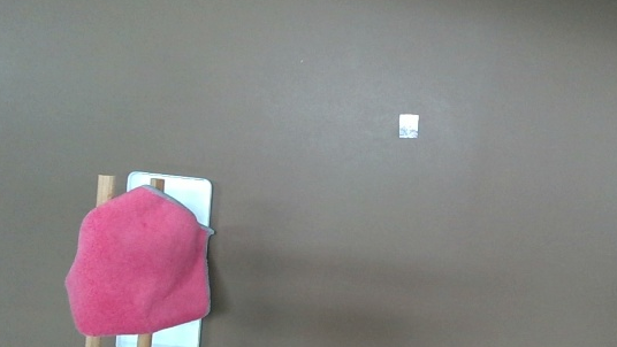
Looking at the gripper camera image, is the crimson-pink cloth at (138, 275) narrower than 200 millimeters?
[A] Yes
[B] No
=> A
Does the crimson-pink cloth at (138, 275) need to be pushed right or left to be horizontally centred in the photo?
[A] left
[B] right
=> B
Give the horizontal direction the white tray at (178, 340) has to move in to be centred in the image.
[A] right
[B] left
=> A
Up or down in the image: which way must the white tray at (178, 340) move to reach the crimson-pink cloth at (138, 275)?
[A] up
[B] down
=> A
